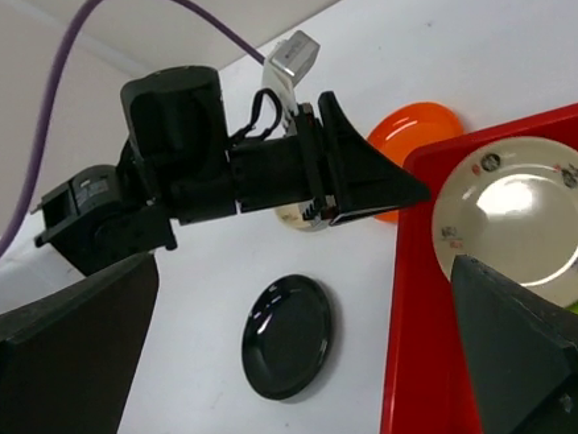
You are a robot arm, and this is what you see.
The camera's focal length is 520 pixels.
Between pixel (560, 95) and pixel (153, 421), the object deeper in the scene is pixel (153, 421).
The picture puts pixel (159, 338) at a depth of 86.1 cm.
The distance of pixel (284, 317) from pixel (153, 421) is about 29.9 cm.
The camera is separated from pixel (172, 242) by 38.6 cm.
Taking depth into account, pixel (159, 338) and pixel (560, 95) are 68.3 cm apart.
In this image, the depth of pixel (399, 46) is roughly 69.1 cm.
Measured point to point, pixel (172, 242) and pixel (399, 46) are 46.0 cm apart.
